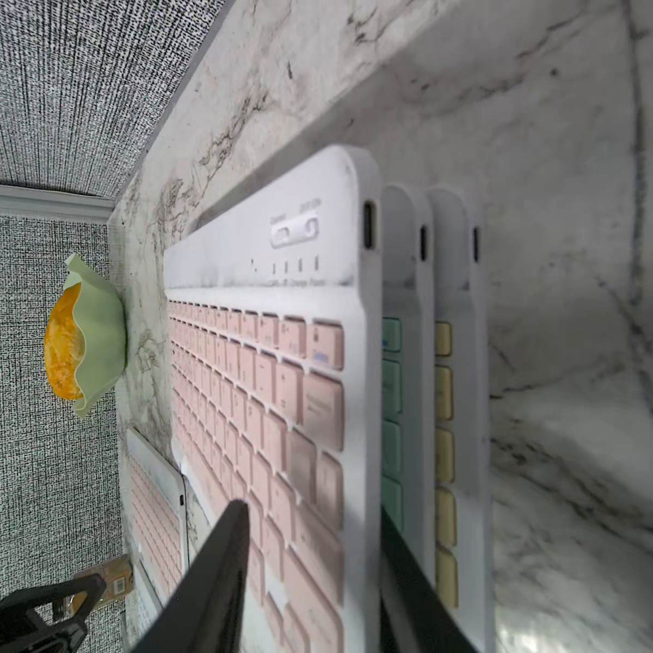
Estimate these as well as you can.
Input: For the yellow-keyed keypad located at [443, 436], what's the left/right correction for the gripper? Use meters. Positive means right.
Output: +0.039
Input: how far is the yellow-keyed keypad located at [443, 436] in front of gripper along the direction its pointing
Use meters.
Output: 0.018
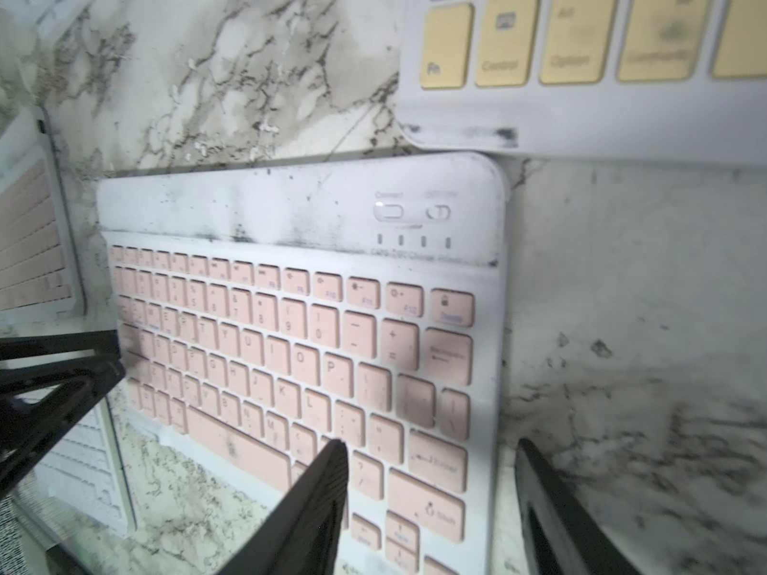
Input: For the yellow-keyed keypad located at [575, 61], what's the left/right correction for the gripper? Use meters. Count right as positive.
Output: +0.033
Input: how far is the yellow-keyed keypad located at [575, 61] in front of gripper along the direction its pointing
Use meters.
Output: 0.026
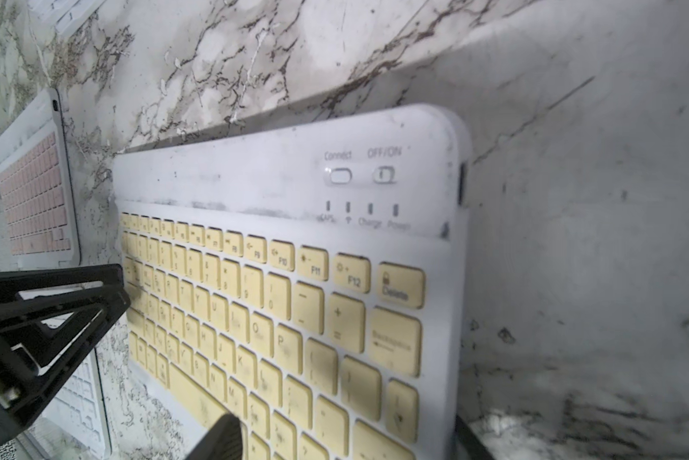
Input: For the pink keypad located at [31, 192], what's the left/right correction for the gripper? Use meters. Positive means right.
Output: -0.336
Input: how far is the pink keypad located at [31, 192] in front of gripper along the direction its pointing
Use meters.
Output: 0.288
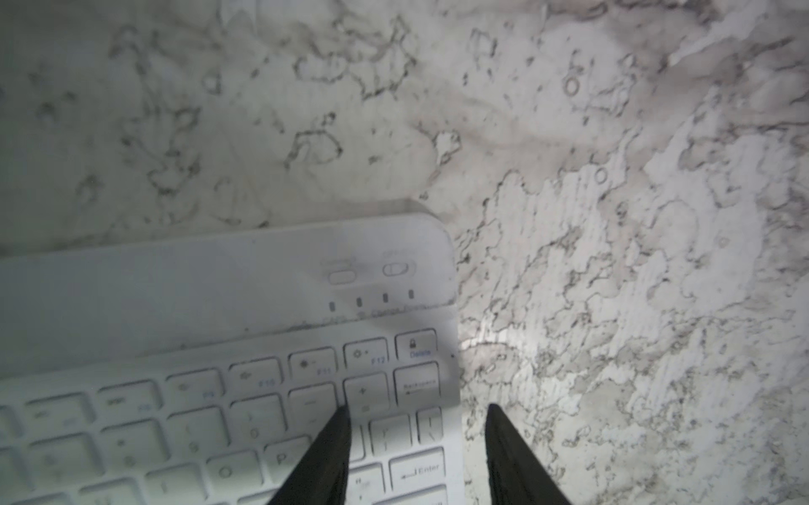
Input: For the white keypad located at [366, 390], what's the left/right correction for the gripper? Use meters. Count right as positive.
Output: -0.015
